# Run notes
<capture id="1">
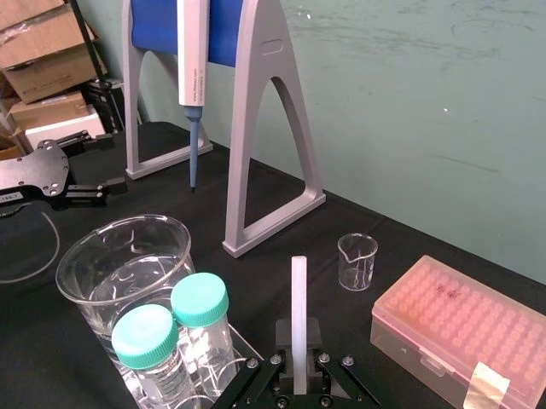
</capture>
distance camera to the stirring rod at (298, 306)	0.153 m.
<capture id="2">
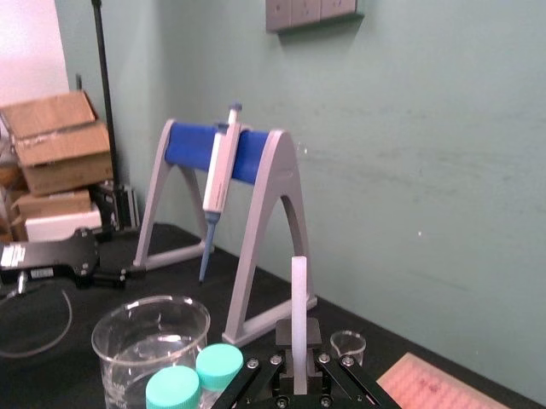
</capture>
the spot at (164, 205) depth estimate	1.564 m.
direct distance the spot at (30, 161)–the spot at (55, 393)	1.493 m.
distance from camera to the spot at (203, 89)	1.129 m.
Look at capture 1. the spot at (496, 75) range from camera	0.508 m.
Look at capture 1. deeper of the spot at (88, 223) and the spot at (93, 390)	The spot at (88, 223).
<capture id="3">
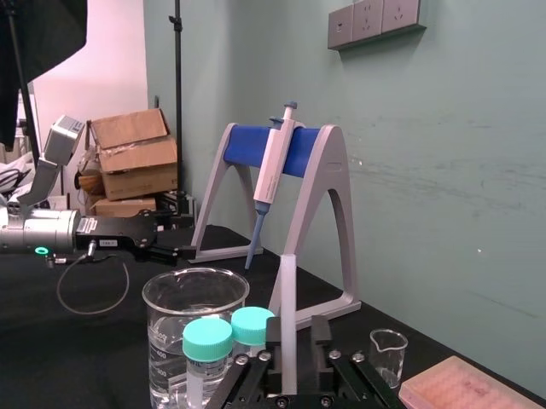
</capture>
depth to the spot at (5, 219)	0.388 m.
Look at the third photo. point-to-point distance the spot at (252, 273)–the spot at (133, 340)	0.263 m.
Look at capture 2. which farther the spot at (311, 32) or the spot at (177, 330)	The spot at (311, 32).
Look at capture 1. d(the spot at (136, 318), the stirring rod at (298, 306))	0.100 m.
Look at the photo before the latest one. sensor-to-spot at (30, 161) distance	1.496 m.
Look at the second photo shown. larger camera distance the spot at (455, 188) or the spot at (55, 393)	The spot at (455, 188).
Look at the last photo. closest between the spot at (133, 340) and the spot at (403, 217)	The spot at (133, 340).
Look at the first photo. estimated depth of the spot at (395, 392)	0.268 m.
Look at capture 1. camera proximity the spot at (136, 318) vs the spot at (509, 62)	The spot at (136, 318).
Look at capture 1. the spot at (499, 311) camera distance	0.262 m.
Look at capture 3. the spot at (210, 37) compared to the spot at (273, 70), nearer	The spot at (273, 70).
